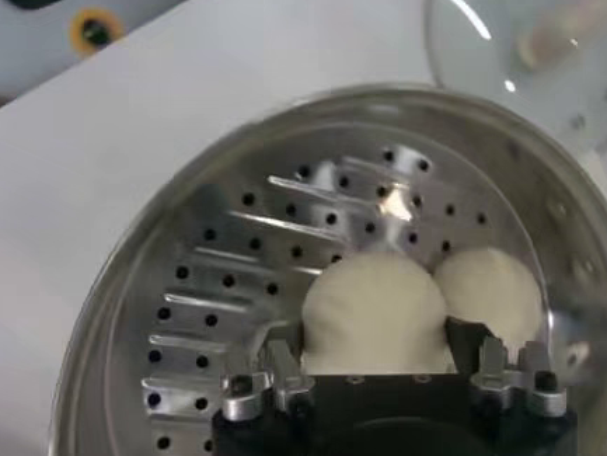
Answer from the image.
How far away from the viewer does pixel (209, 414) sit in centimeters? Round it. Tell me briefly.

Roughly 26 centimeters from the viewpoint.

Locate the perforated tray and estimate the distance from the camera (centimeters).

(229, 310), 26 centimeters

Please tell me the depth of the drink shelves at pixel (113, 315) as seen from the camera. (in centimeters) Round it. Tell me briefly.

I can't spot any drink shelves.

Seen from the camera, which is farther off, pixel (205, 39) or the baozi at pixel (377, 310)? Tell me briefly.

Pixel (205, 39) is more distant.

